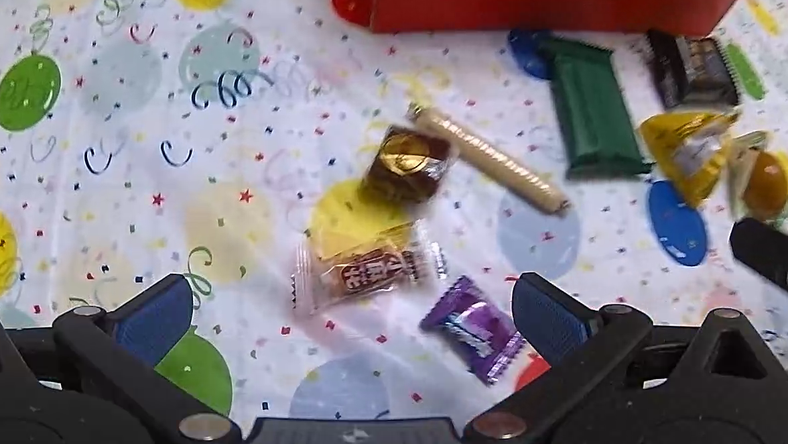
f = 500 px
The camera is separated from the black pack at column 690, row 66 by 25.7 centimetres.
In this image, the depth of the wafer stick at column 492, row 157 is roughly 22.8 centimetres.
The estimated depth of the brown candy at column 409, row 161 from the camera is 20.0 centimetres.
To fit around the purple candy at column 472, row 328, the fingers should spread 2.4 centimetres.
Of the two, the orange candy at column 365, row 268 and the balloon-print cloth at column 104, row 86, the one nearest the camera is the orange candy.
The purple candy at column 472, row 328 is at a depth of 18.8 centimetres.
